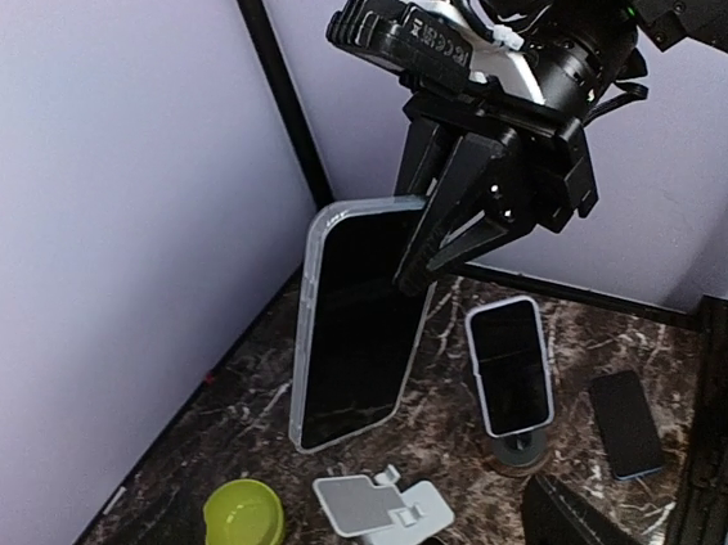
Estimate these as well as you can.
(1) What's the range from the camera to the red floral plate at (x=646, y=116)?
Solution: I don't see a red floral plate.
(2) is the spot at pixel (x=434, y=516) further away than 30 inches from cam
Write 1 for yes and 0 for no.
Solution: 0
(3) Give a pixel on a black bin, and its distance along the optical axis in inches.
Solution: I can't spot any black bin.
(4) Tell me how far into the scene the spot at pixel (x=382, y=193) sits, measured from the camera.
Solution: In this image, the depth of the spot at pixel (x=382, y=193) is roughly 32.1 inches.
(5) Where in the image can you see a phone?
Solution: (x=355, y=330)
